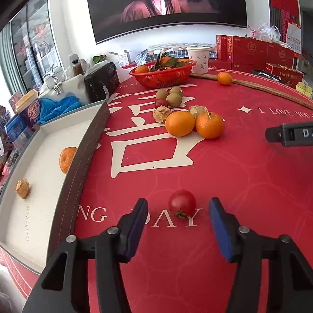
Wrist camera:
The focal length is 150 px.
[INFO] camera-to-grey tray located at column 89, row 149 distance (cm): 17.7
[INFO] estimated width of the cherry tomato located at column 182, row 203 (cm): 2.2
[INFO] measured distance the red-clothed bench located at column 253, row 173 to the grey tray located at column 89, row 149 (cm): 20.6
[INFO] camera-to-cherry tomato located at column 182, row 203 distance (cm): 11.0
